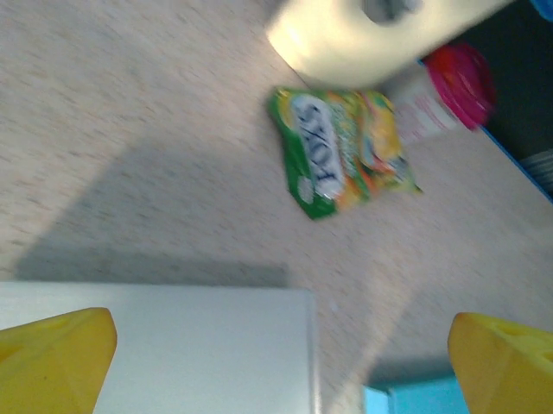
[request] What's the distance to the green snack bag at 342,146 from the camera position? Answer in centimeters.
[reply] It's about 32.1 centimeters away.
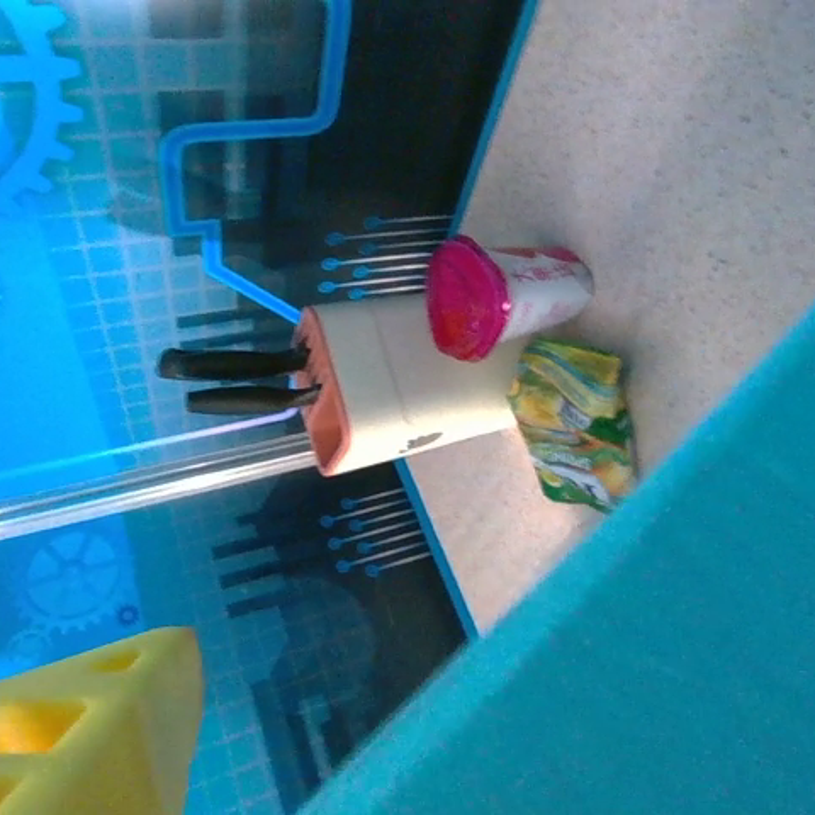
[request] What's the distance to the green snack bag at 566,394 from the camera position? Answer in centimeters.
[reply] It's about 50.4 centimeters away.
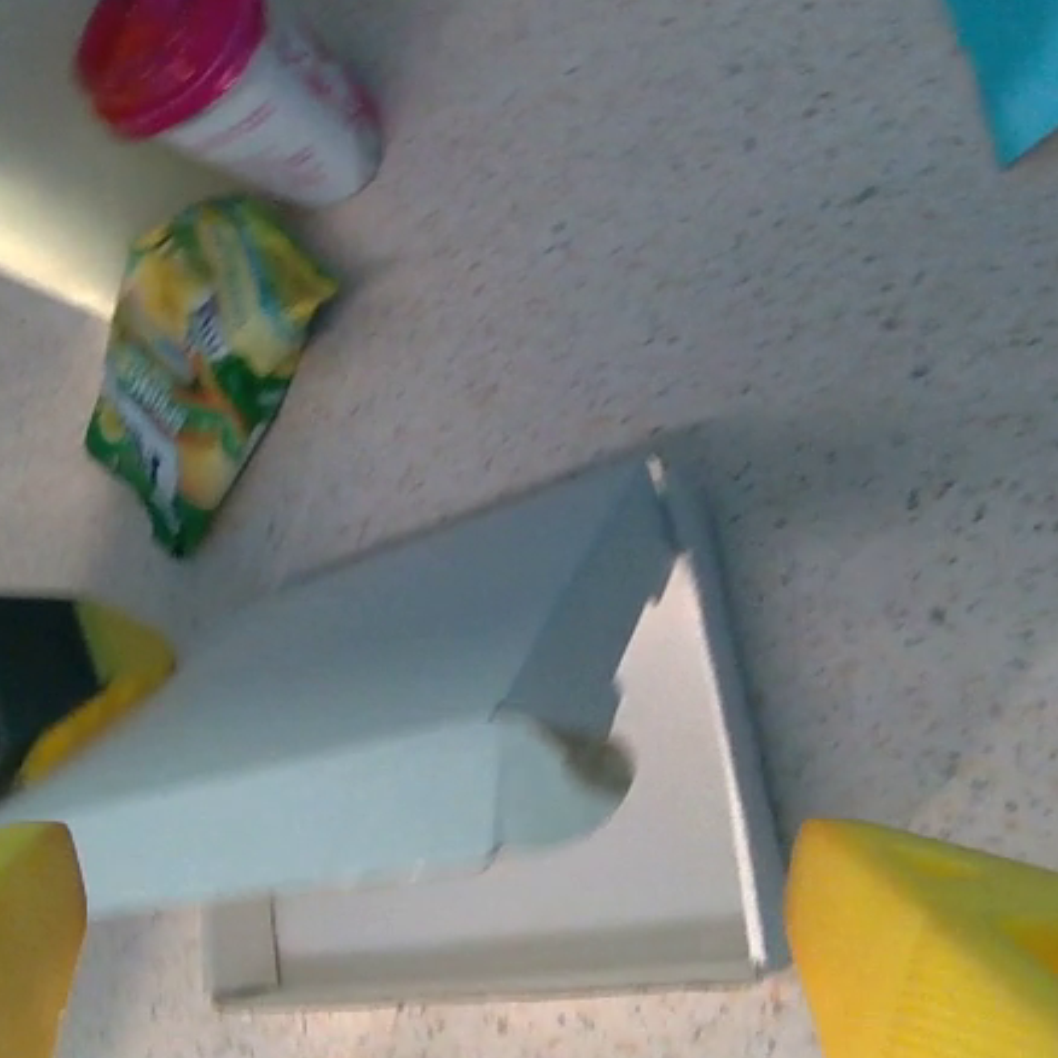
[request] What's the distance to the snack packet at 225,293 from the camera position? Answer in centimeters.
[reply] It's about 39.1 centimeters away.
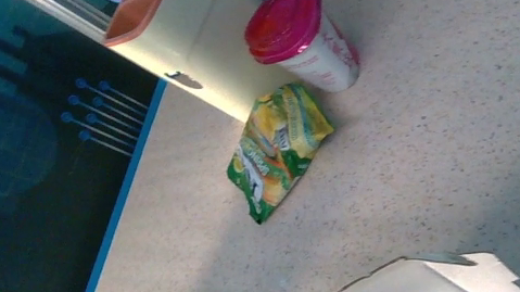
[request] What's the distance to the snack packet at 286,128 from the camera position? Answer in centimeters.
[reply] It's about 45.3 centimeters away.
